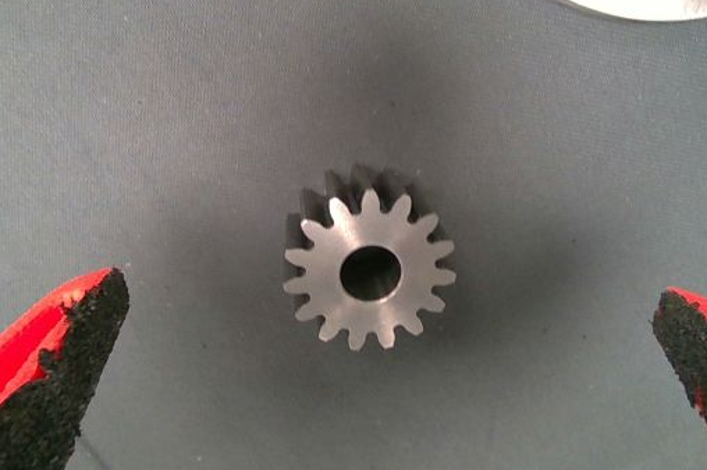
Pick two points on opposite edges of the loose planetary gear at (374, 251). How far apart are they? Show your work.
Actual span ≈ 4.2 cm
Edges: (348, 335), (397, 178)
Span in pixels = √((397 − 348)² + (335 − 178)²) = 164 px
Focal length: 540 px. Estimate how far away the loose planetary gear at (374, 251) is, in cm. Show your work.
Depth = focal length × actual span / span in pixels = 540 × 4.2 / 164 = 13.8 cm
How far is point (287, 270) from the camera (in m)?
0.144
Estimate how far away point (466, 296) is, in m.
0.154
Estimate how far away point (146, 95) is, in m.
0.131
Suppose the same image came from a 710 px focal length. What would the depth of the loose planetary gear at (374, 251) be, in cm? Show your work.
Depth = focal length × actual span / span in pixels = 710 × 4.2 / 164 = 18.2 cm
